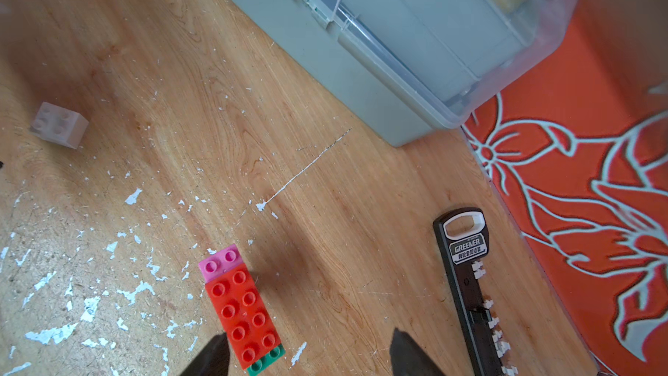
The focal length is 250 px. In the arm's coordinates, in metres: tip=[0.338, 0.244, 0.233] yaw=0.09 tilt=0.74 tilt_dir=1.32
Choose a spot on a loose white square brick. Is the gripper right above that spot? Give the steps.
Loose white square brick: at (59, 125)
Spot straight below the gripper: (259, 291)
Error right in the image ≈ -0.213 m
Error up in the image ≈ 0.156 m
Image right, in the arm's axes = (cos(yaw), sin(yaw)) = (cos(0.09), sin(0.09)) = (0.996, 0.090)
Image up, in the arm's axes = (-sin(yaw), cos(yaw)) = (-0.090, 0.996)
Move = error right · image right + error up · image up = -0.213 · (0.996, 0.090) + 0.156 · (-0.090, 0.996) = (-0.226, 0.136) m
New position = tip + move = (0.338, 0.244) + (-0.226, 0.136) = (0.112, 0.380) m
Distance to move = √((-0.226)² + 0.136²) = 0.264 m
Lined up (within 0.02 m)? 0.264 ≥ 0.02, so no
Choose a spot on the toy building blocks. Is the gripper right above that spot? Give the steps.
Toy building blocks: at (243, 314)
Spot straight below the gripper: (259, 291)
Error right in the image ≈ -0.023 m
Error up in the image ≈ -0.005 m
Image right, in the arm's axes = (cos(yaw), sin(yaw)) = (cos(0.09), sin(0.09)) = (0.996, 0.090)
Image up, in the arm's axes = (-sin(yaw), cos(yaw)) = (-0.090, 0.996)
Move = error right · image right + error up · image up = -0.023 · (0.996, 0.090) + (-0.005) · (-0.090, 0.996) = (-0.022, -0.007) m
New position = tip + move = (0.338, 0.244) + (-0.022, -0.007) = (0.316, 0.237) m
Distance to move = √((-0.022)² + (-0.007)²) = 0.023 m
Lined up (within 0.02 m)? 0.023 ≥ 0.02, so no
